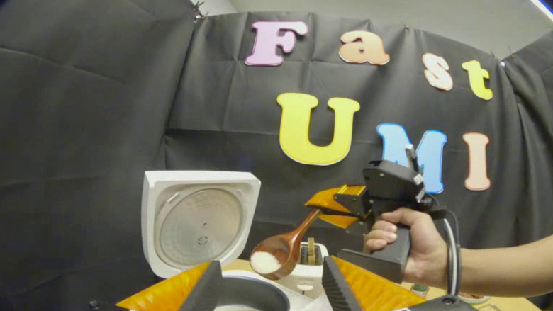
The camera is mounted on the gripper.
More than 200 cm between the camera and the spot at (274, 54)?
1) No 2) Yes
1) No

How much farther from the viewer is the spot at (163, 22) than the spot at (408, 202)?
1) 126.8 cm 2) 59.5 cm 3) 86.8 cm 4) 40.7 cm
2) 59.5 cm

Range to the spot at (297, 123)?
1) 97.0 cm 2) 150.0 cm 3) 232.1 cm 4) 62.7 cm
1) 97.0 cm

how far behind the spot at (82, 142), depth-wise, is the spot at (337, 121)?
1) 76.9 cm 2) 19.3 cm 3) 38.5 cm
3) 38.5 cm

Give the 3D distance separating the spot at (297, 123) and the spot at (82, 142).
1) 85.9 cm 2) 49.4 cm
1) 85.9 cm

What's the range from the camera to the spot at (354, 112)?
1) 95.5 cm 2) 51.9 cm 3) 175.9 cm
1) 95.5 cm

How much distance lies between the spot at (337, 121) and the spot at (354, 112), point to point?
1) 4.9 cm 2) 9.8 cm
2) 9.8 cm

